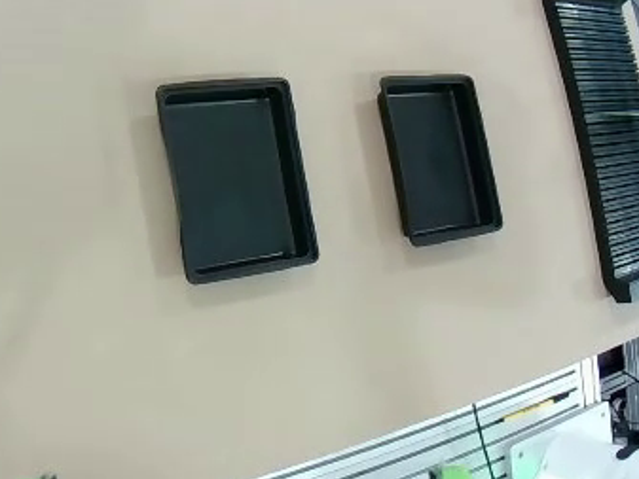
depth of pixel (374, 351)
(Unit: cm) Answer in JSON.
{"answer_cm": 73.2}
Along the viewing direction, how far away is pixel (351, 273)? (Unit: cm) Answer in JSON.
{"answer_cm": 72.6}
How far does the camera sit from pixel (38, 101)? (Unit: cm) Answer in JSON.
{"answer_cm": 58.3}
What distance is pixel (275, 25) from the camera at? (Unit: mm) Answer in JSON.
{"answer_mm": 711}
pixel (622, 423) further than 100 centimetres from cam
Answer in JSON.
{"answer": true}
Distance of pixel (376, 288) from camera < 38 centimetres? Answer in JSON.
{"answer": false}
